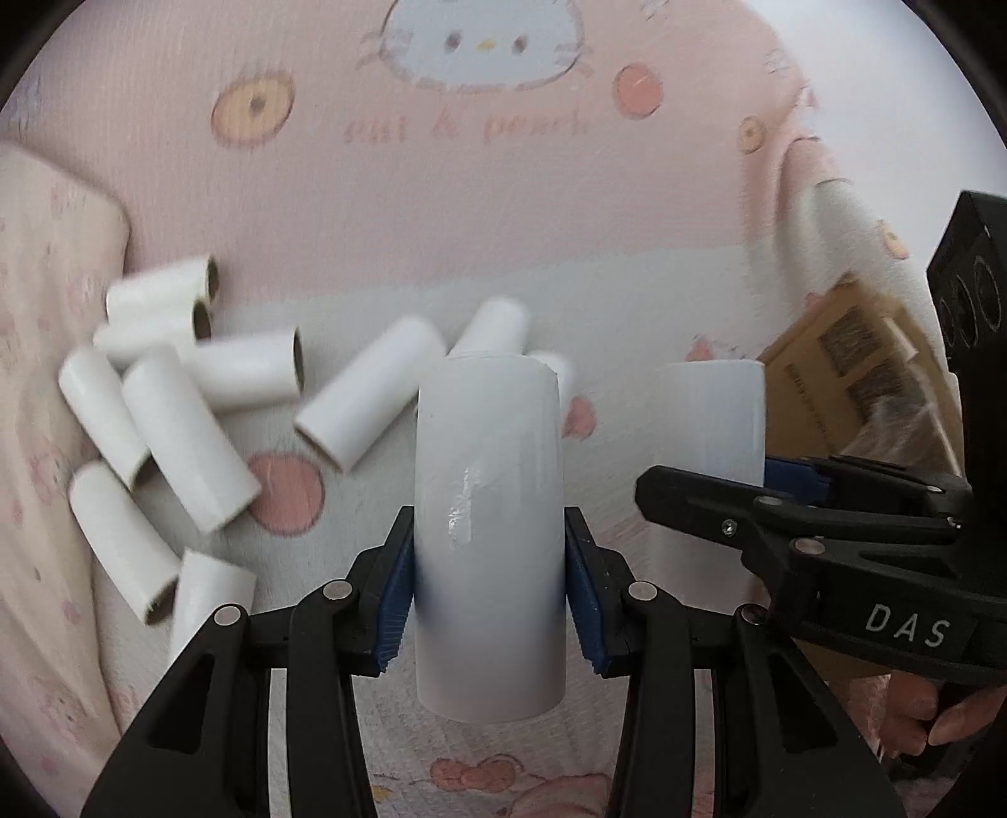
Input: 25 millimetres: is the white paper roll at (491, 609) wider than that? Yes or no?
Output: Yes
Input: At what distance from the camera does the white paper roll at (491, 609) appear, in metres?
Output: 0.088 metres
